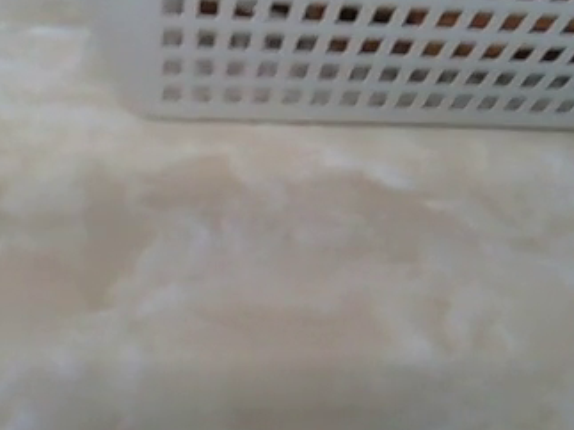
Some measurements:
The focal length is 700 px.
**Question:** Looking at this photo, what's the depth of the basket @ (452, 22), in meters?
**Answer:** Roughly 0.234 m from the viewpoint.

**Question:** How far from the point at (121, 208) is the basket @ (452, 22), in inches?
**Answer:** 4.9 in

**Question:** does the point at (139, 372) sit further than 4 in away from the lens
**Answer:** yes

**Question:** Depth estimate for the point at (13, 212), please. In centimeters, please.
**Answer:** I'd say 22.7 cm.

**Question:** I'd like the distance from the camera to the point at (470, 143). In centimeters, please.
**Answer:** It's about 28.3 cm away.

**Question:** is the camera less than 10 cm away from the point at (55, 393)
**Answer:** no

